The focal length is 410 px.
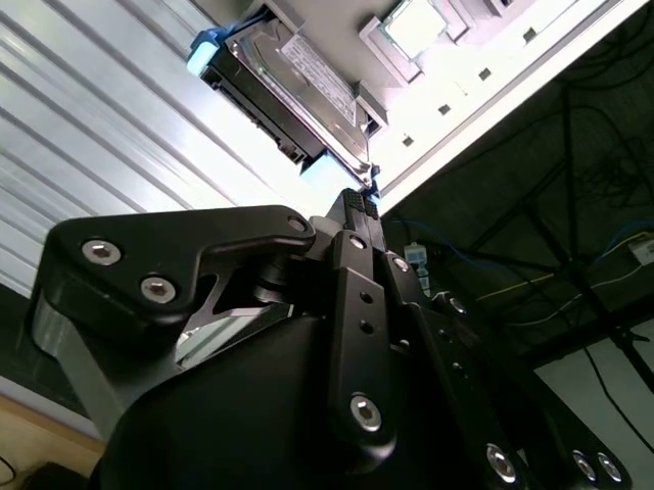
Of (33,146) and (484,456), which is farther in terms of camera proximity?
(33,146)

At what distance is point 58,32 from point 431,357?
1.280 ft

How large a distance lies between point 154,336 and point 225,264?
0.029 meters

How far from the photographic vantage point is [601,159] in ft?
3.901

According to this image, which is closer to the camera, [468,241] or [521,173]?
[521,173]

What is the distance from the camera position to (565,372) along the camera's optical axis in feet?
4.728

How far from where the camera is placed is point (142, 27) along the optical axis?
31.8 centimetres

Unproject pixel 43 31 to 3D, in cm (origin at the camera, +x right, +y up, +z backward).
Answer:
(-22.9, 17.2, -32.4)

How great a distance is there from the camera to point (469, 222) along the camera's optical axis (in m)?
1.326

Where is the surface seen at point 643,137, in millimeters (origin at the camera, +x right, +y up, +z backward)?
(913, 304, -1149)

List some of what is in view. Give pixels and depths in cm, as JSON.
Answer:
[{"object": "white label", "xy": [322, 77], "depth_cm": 26.2}]

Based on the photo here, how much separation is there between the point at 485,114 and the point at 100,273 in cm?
34.1

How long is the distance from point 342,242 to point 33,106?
0.383m

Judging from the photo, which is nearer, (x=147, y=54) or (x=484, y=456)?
(x=484, y=456)

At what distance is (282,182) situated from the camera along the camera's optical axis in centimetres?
38.8

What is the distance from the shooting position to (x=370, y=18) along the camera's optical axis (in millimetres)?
299

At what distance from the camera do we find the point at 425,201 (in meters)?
1.295

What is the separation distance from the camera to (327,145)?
0.203 m
